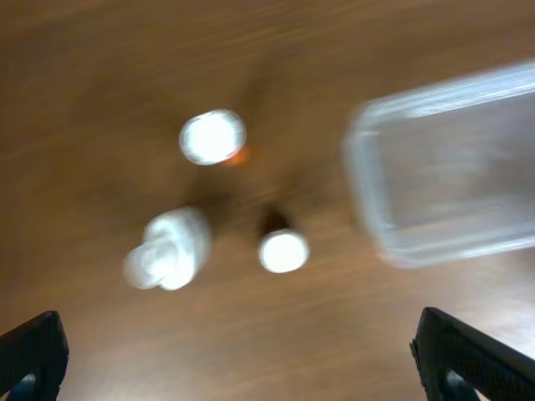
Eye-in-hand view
> How far do the arm's fingertips sit from the white cap located at (283, 254)?
[1] 63.8 inches
[2] 7.1 inches
[3] 30.7 inches
[4] 14.8 inches
[2]
> For the container located at (472, 149), what's the left/right correction for the gripper?
[1] left 9.1 inches
[2] right 9.1 inches
[2]
> How much does the wrist need to advance for the fingertips to be even with the container located at (472, 149)?
[1] 19.6 inches
[2] 6.2 inches
[3] 11.1 inches
[3]
